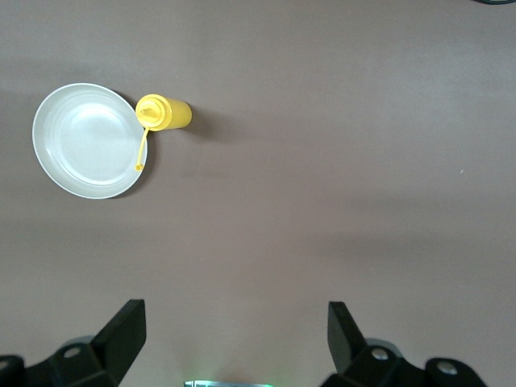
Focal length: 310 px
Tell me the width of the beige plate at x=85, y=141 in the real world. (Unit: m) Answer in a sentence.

The real width of the beige plate at x=85, y=141 is roughly 0.181 m.

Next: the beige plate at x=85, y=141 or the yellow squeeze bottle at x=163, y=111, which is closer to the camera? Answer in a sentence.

Between the beige plate at x=85, y=141 and the yellow squeeze bottle at x=163, y=111, the one that comes first in depth is the yellow squeeze bottle.

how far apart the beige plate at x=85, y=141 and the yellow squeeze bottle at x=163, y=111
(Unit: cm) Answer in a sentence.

A string stretched from the beige plate at x=85, y=141 to the yellow squeeze bottle at x=163, y=111 would measure 24.3 cm.

